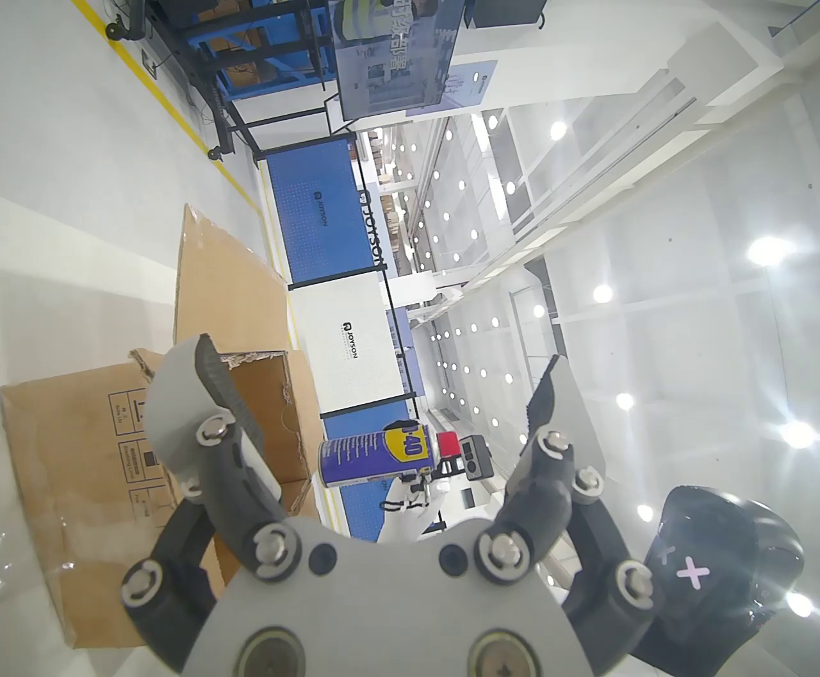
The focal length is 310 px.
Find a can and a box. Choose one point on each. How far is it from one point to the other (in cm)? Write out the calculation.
Can: at (385, 454), depth ≈ 41.0 cm
Box: at (98, 499), depth ≈ 23.0 cm
Offset in the image plane ≈ 23.1 cm
Depth offset = 41.0 - 23.0 = 18.0 cm
Distance = √(offset in the image plane² + depth offset²) = √(23.1² + 18.0²) = 29.3 cm
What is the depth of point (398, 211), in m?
6.691
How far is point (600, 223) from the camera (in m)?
4.386
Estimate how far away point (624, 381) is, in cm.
442.2
